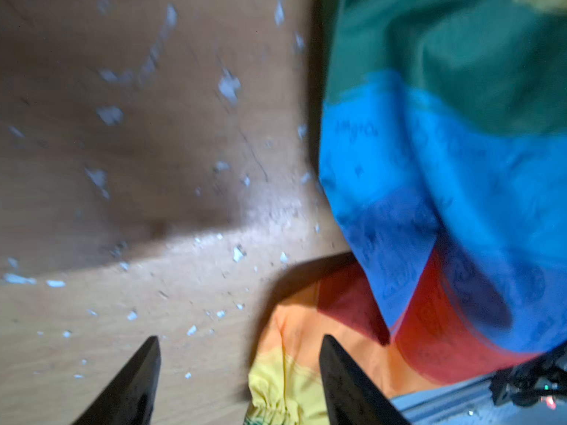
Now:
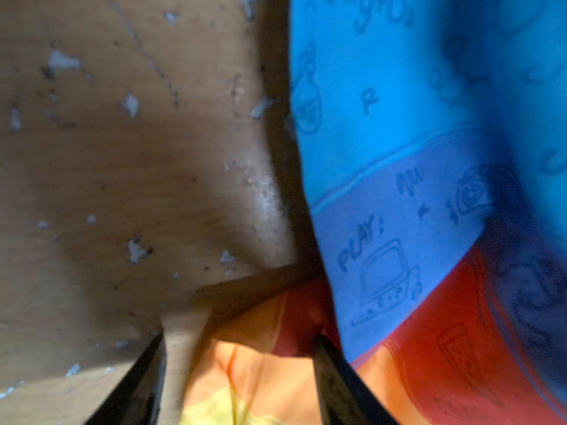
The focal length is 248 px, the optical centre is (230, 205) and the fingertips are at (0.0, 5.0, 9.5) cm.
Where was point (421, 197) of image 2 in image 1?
[395, 219]
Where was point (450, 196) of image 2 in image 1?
[412, 217]
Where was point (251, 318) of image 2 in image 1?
[299, 296]
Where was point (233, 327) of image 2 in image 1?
[287, 302]
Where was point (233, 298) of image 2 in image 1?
[285, 284]
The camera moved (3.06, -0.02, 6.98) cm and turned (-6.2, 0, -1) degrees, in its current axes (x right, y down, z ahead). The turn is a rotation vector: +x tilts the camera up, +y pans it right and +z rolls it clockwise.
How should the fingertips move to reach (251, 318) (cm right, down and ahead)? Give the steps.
In image 1: (299, 296)
Lens distortion: small
Without the rotation = (299, 296) rotated by (6.2, 0, 1) degrees = (295, 268)
Parallax in y = 268 - 318 = -50 px
Pixels from centre = 268 - 205 = 63 px
Depth = (focal length * move down - pixels from centre * move ahead) / parallax = (248 * (-0.02) - 63 * 6.98) / (-50) = (-4.96 - 439.74) / (-50) = -444.7 / (-50) = 8.9 cm
Right of the camera ~ 0.7 cm
Down from the camera ~ 3.8 cm
From the fingertips = (right, down, depth) - fingertips = (0.7, 3.8, 8.9) - (0.0, 5.0, 9.5) = (0.7, -1.2, -0.6) cm
Is that point where the fingertips would close? maybe
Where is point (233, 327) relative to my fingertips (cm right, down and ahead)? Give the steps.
In image 1: (287, 302)
Lens distortion: small
Without the rotation = (287, 302) rotated by (6.2, 0, 1) degrees = (284, 273)
Parallax in y = 273 - 327 = -54 px
Pixels from centre = 273 - 205 = 68 px
Depth = (focal length * move down - pixels from centre * move ahead) / parallax = (248 * (-0.02) - 68 * 6.98) / (-54) = (-4.96 - 474.64) / (-54) = -479.6 / (-54) = 8.9 cm
Right of the camera ~ 0.1 cm
Down from the camera ~ 4.1 cm
From the fingertips = (right, down, depth) - fingertips = (0.1, 4.1, 8.9) - (0.0, 5.0, 9.5) = (0.1, -0.9, -0.6) cm
Is that point where the fingertips would close? maybe
